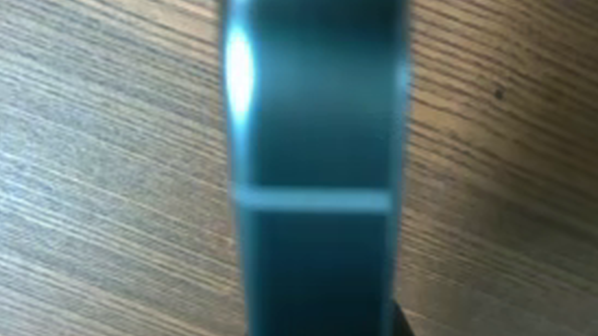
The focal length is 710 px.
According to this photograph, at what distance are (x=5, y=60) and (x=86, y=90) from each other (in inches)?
0.98

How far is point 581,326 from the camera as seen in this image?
20.6cm

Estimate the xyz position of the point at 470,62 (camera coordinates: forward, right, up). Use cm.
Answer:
(18.0, 4.4, 2.7)

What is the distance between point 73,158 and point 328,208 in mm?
174

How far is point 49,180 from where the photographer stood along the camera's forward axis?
216 mm

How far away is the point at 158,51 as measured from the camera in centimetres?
19.3

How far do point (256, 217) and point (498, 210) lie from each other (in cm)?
15.4

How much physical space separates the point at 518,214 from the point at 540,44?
1.90 inches

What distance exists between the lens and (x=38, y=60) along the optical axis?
7.90 inches

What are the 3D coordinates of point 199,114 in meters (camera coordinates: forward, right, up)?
(0.199, -0.027, 0.015)

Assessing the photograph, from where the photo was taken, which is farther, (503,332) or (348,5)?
(503,332)

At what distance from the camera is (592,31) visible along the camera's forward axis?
171 mm

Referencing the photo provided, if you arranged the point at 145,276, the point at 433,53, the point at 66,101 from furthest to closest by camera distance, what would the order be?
1. the point at 145,276
2. the point at 66,101
3. the point at 433,53

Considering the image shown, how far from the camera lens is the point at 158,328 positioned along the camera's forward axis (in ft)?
0.76

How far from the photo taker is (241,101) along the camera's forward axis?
4.9 cm

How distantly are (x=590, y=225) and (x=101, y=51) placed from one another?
0.468ft

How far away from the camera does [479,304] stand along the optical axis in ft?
0.68

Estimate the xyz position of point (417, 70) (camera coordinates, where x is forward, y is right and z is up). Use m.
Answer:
(0.183, 0.031, 0.026)

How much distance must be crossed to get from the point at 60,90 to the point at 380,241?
17.0 centimetres

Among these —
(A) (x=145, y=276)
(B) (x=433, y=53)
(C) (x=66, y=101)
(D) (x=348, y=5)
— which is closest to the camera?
(D) (x=348, y=5)

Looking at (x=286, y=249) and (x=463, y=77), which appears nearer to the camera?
(x=286, y=249)

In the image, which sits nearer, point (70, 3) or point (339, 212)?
point (339, 212)

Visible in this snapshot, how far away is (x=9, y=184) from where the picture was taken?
8.64 inches
